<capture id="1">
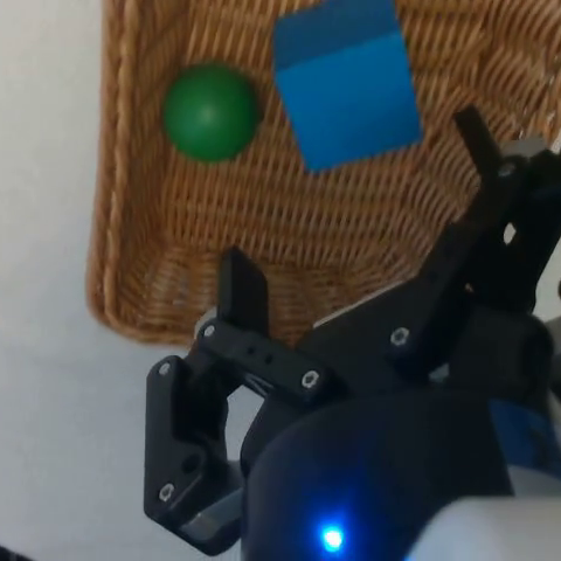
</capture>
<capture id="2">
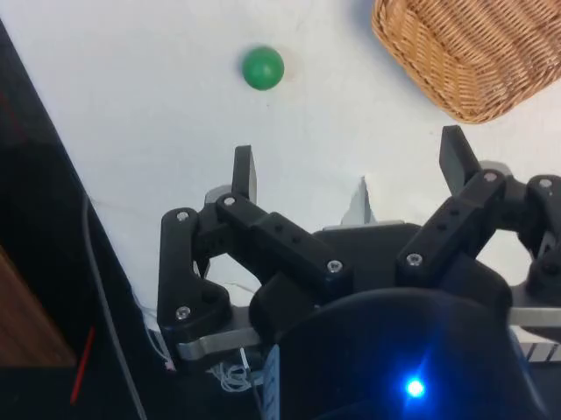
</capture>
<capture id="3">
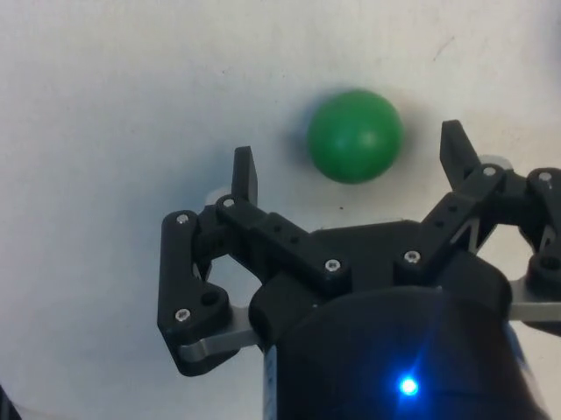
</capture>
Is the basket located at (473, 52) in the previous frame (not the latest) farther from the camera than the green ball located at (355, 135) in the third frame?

yes

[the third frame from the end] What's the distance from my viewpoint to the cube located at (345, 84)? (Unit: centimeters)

~27.4 cm

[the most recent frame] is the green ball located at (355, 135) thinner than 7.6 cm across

yes

